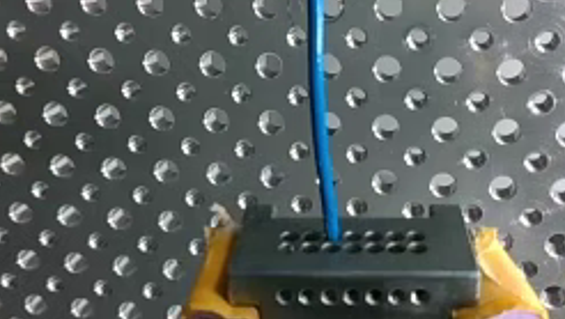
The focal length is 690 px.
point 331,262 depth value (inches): 4.5
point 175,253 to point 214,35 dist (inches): 3.4
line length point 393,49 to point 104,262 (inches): 5.5
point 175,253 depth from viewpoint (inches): 10.5
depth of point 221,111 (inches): 9.7
